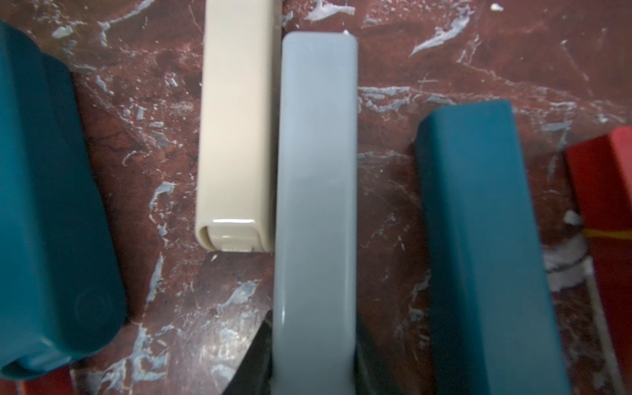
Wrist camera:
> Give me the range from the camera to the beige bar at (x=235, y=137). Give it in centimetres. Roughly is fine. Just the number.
8
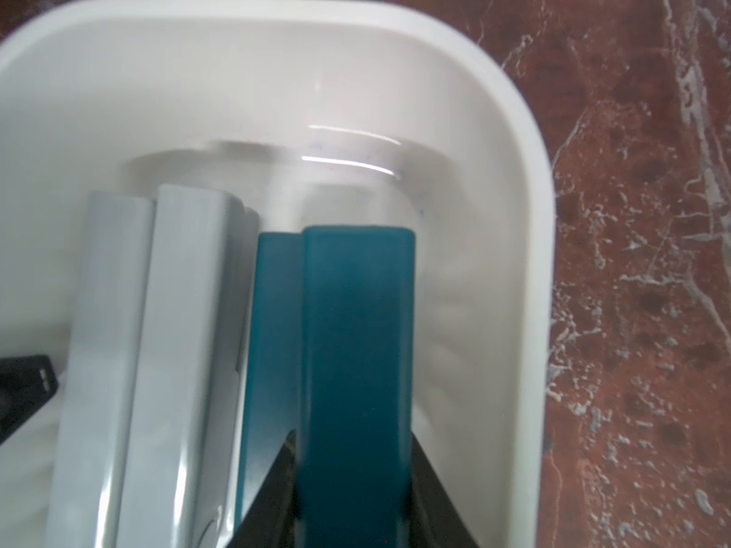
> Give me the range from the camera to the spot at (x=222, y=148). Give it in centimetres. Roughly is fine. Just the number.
14
